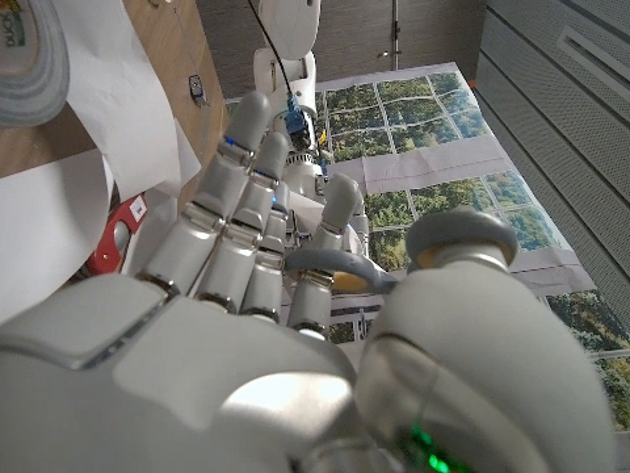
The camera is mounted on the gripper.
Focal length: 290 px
distance the surface at (101,49) and the surface at (570,17)
Answer in cm. Approx. 198.8 centimetres
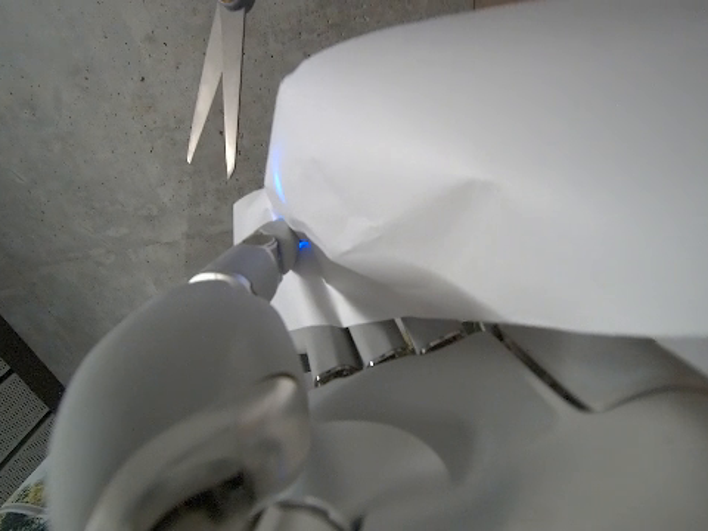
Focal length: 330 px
distance the surface at (263,160) and the surface at (217,167)
Answer in cm. Approx. 12.0 centimetres
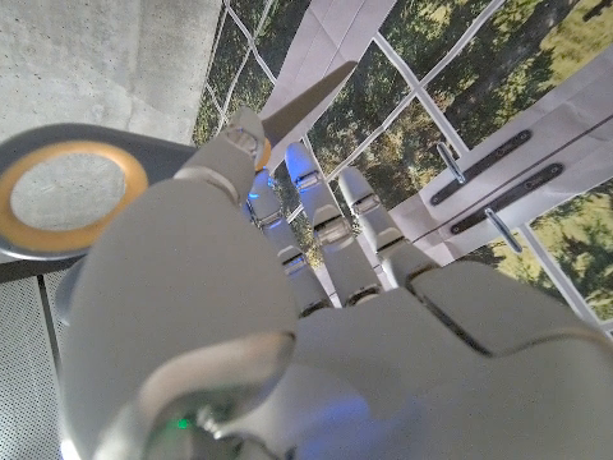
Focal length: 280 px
distance the surface at (35,19) and the surface at (266,42)
Answer in cm. Approx. 51.7 centimetres
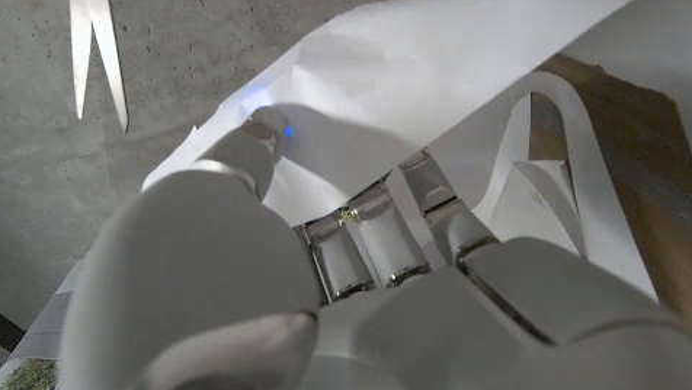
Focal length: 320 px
distance the surface at (314,147) and the blades near (98,26)
Answer in cm. Approx. 13.1 centimetres
